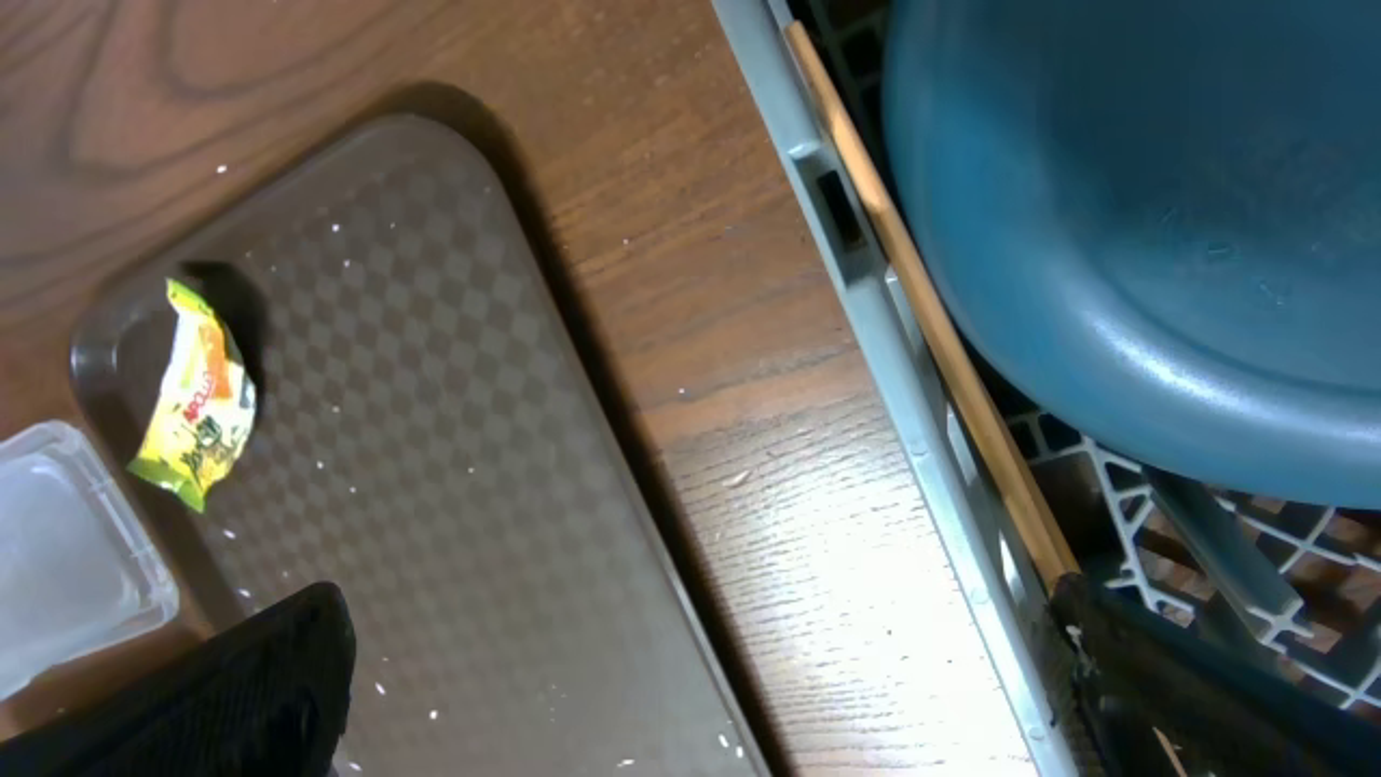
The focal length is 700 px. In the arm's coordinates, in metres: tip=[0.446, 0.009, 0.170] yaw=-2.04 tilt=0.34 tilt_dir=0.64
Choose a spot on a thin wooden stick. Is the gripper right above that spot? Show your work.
Thin wooden stick: pixel (1023, 499)
Spot straight below the gripper: (832, 353)
Gap right in the image ≈ 0.060 m
Gap up in the image ≈ -0.022 m
Image right, in the arm's axes = (cos(yaw), sin(yaw)) = (cos(-2.04), sin(-2.04)) = (-0.452, -0.892)
Image up, in the arm's axes = (-sin(yaw), cos(yaw)) = (0.892, -0.452)
Move = gap right × image right + gap up × image up = 0.060 × (-0.452, -0.892) + (-0.022) × (0.892, -0.452) = (-0.047, -0.044) m
New position = tip + move = (0.446, 0.009) + (-0.047, -0.044) = (0.399, -0.035) m
Distance to move = √((-0.047)² + (-0.044)²) = 0.064 m
Lined up (within 0.02 m)? 0.064 ≥ 0.02, so no
